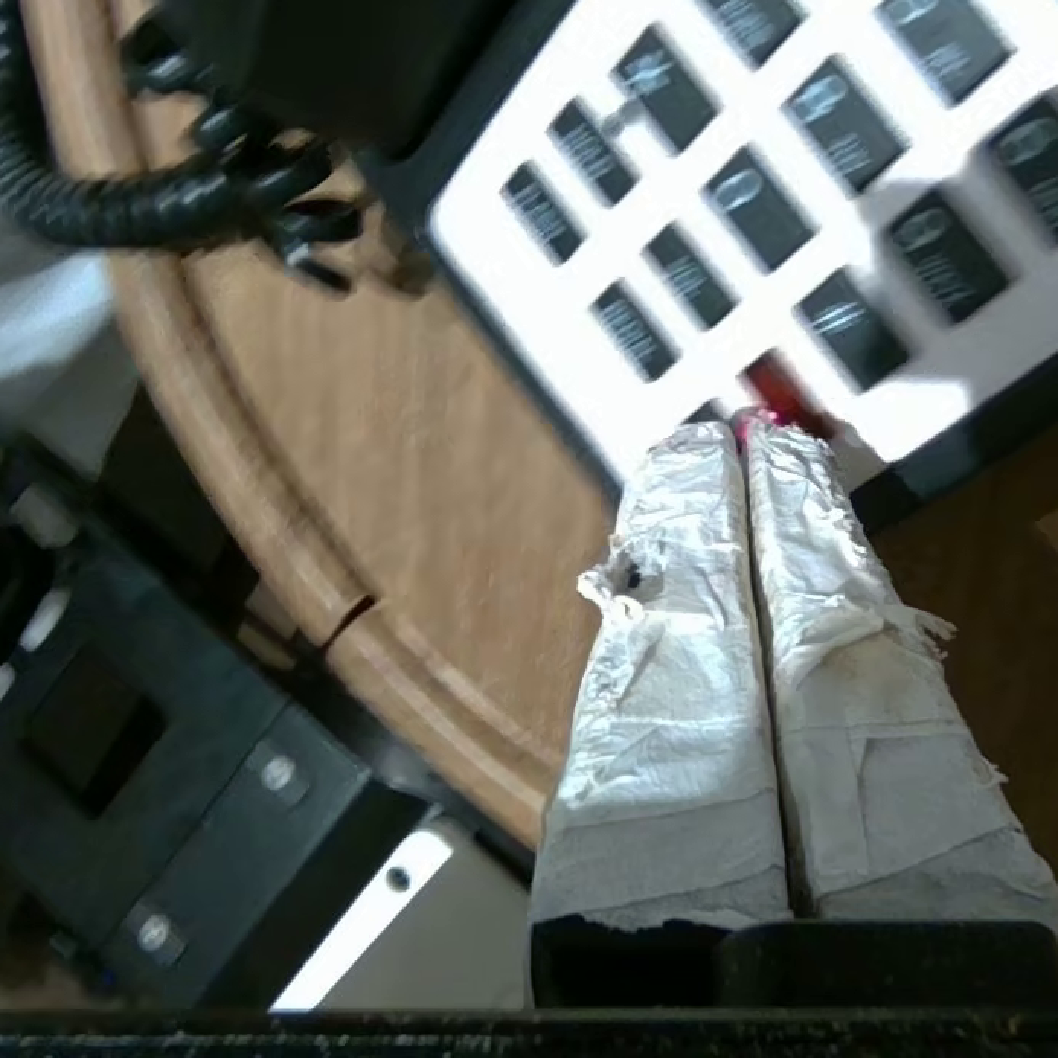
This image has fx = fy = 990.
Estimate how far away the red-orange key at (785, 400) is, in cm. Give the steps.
Actual span ≈ 1.4 cm
Edges: (753, 363), (818, 437)
Span in pixels = √((818 − 753)² + (437 − 363)²) = 98 px
Distance from the camera = focal length × actual span / span in pixels = 990 × 1.4 / 98 = 14.1 cm
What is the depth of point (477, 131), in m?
0.15
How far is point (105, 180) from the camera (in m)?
0.20
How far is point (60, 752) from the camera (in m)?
0.43
